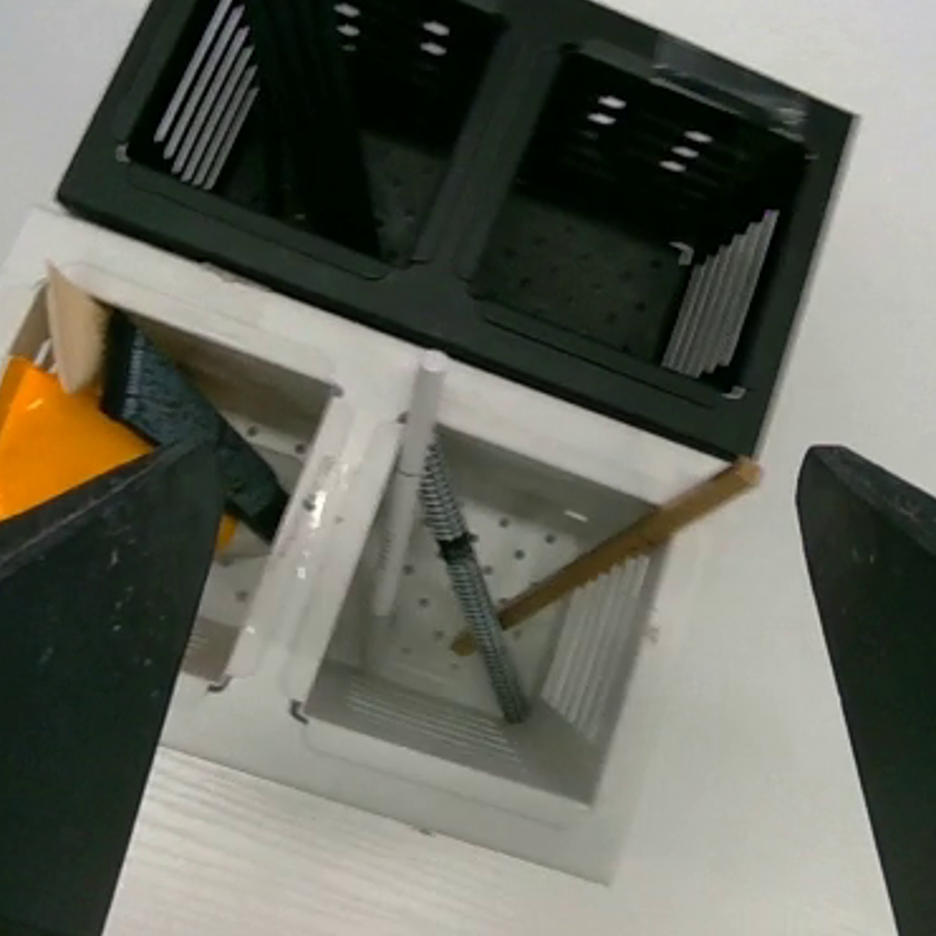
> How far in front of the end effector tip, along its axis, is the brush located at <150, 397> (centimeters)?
5.5 cm
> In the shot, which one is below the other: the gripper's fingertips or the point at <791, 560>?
the point at <791, 560>
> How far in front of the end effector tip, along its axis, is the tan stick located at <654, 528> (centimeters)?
4.0 cm
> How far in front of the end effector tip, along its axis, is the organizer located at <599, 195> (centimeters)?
18.5 cm
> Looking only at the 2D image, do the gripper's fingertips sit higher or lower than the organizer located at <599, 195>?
lower
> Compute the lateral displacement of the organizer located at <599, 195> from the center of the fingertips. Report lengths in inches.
right: 0.9 in
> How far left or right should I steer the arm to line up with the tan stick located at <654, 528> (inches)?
right: 1.3 in
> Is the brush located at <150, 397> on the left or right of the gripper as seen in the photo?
left
